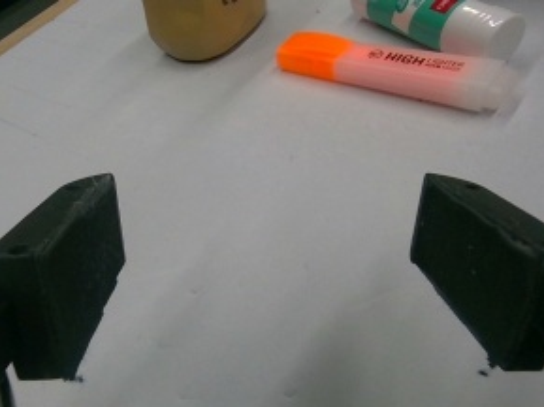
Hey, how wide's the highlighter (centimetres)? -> About 2.3 cm across.
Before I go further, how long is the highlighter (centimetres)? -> About 12.0 cm.
